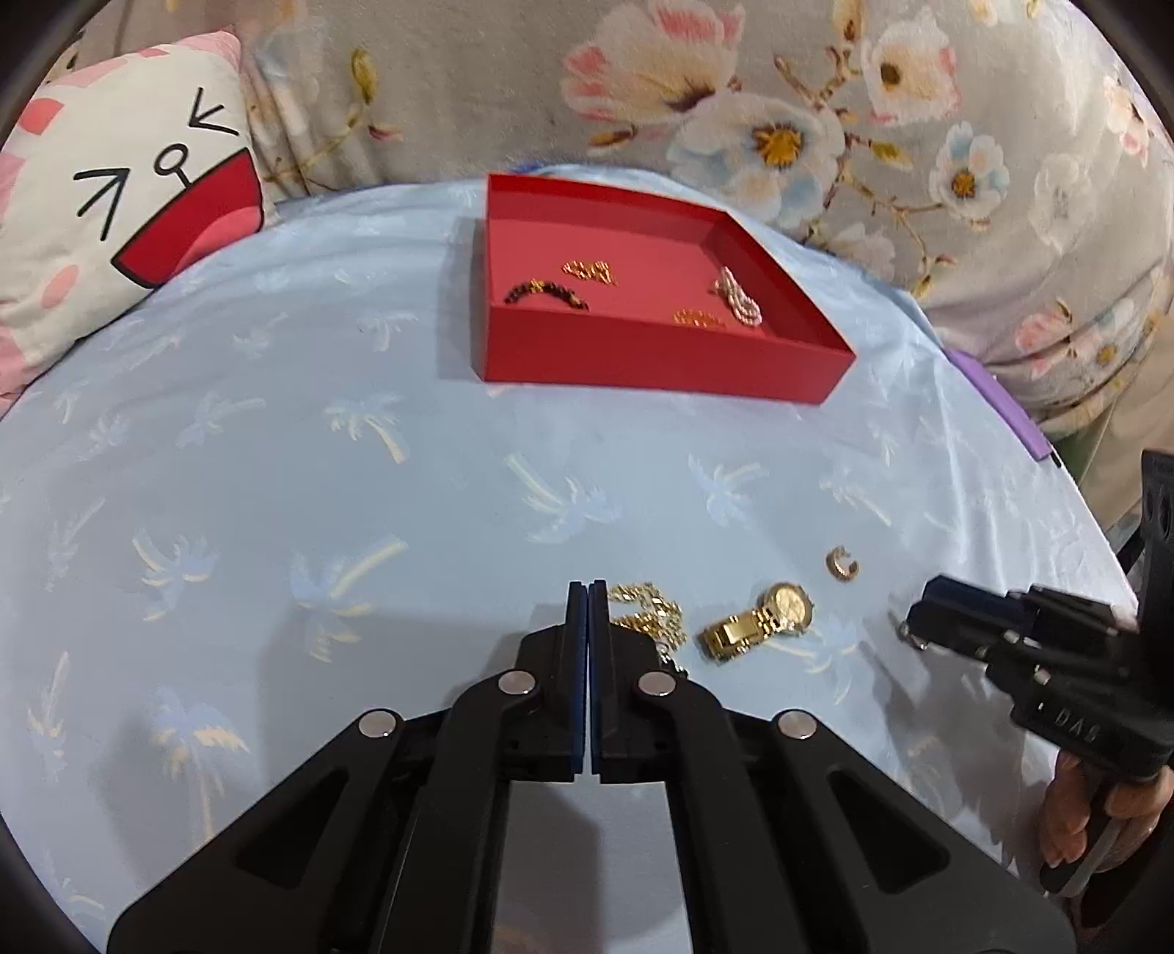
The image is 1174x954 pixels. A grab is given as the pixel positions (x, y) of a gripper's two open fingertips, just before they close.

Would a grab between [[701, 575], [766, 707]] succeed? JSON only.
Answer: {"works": true}

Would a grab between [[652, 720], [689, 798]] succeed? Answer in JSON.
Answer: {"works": false, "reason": "misses"}

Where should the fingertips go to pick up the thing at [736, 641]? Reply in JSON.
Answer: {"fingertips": [[714, 569], [770, 708]]}

